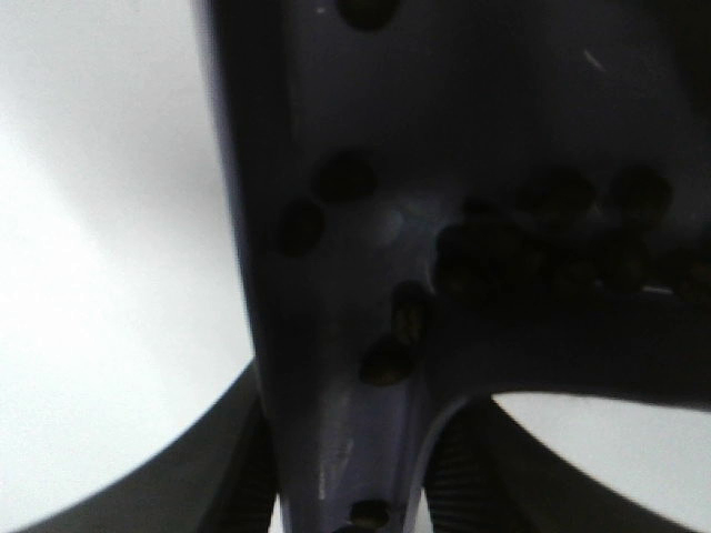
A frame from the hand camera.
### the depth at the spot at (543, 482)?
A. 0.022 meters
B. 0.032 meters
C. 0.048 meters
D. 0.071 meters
D. 0.071 meters

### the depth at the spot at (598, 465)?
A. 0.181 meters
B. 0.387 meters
A. 0.181 meters

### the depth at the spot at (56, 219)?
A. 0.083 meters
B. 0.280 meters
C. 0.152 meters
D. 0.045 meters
C. 0.152 meters

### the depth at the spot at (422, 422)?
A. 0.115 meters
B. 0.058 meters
A. 0.115 meters

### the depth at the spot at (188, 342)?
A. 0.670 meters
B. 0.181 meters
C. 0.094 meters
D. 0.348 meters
B. 0.181 meters

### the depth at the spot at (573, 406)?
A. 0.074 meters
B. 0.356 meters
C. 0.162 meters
C. 0.162 meters

